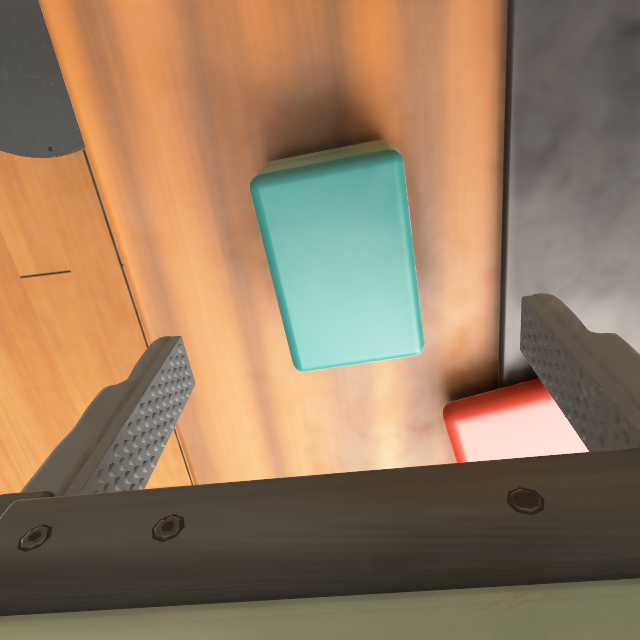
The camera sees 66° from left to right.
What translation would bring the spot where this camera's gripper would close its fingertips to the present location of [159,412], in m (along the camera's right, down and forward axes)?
(-0.056, 0.019, -0.022)

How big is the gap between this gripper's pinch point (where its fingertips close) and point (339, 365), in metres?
0.092

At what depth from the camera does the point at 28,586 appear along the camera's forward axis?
65 mm

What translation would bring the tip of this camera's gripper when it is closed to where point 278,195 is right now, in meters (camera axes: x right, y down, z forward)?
(-0.028, -0.063, 0.053)

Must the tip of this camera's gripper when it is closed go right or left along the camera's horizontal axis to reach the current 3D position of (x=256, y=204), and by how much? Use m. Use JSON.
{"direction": "left", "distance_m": 0.038}

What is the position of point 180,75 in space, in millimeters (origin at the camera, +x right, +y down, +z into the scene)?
(-70, -123, 245)

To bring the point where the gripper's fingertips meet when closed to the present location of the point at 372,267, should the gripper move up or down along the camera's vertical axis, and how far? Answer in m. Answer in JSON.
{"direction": "up", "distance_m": 0.032}

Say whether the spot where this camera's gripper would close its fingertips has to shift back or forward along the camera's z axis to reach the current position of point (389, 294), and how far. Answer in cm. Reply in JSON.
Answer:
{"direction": "forward", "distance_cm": 7.1}

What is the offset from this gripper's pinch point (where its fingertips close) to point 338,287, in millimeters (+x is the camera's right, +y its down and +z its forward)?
(-1, -23, 71)

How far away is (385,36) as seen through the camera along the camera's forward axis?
23.4cm

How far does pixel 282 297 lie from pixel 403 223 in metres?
0.067

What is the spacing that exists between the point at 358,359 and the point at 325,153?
10.4 centimetres

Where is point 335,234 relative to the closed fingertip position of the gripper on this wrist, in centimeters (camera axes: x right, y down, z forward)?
(-0.3, -4.7, 5.9)

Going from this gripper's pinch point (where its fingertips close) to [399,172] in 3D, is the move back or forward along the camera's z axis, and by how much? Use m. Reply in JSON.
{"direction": "forward", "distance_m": 0.048}

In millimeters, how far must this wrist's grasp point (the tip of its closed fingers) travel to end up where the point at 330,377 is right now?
158

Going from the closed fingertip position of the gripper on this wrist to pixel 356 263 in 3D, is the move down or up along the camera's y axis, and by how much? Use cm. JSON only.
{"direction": "up", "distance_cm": 3.4}

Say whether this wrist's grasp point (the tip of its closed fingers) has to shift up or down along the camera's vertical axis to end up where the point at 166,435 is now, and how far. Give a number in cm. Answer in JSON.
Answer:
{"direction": "down", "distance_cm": 2.7}

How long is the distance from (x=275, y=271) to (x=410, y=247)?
0.211ft

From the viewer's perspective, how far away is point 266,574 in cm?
6.2

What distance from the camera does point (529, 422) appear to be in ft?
0.953
